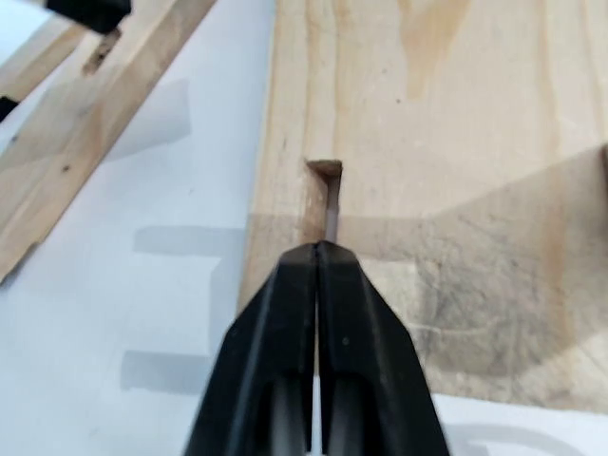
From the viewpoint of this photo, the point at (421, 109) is 11 cm away.
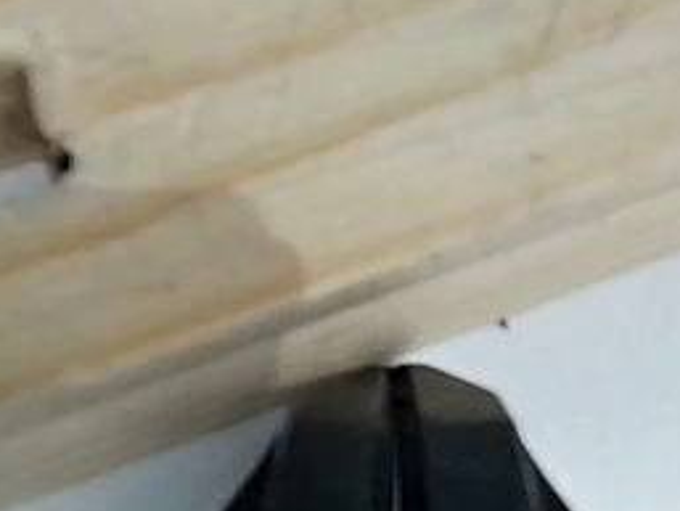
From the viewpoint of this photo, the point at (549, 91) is 9 cm away.
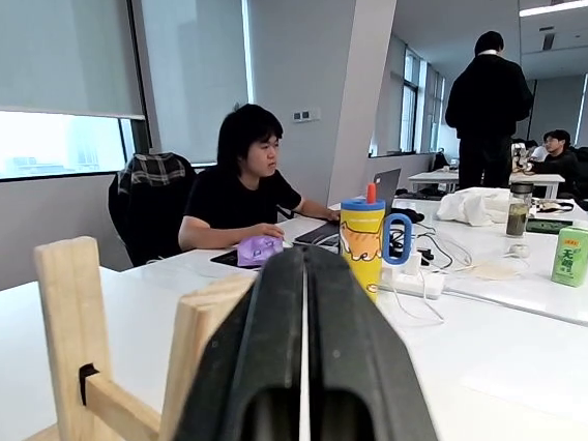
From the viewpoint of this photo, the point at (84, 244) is 24 cm away.
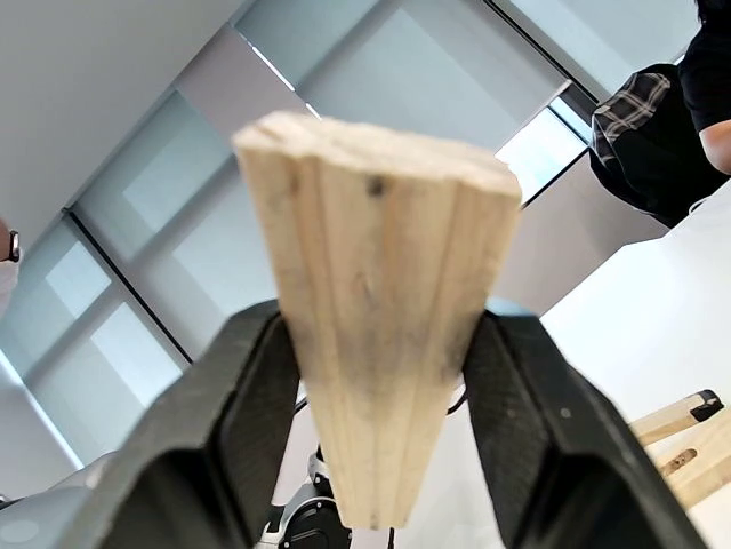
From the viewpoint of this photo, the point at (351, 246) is 7 cm away.
